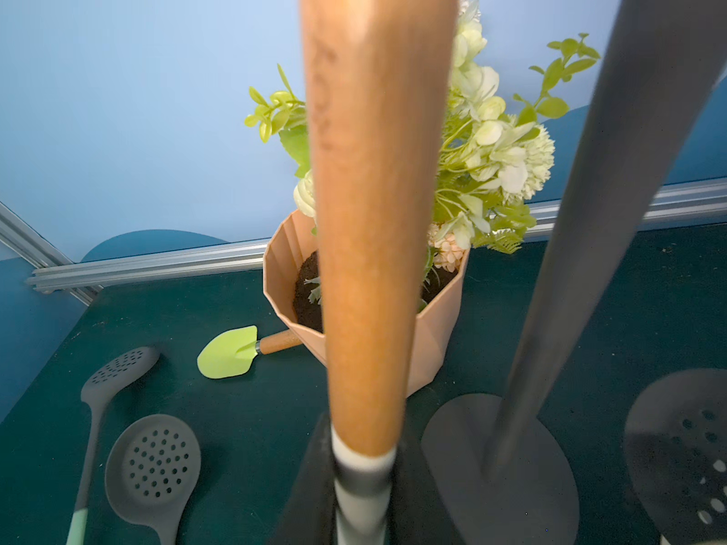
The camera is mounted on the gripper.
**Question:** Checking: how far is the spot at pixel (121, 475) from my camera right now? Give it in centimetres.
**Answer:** 34.5

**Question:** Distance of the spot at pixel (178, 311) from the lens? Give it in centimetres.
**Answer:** 54.4

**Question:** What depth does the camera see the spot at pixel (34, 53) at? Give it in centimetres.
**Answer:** 32.4

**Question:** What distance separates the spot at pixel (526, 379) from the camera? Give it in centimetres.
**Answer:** 15.0

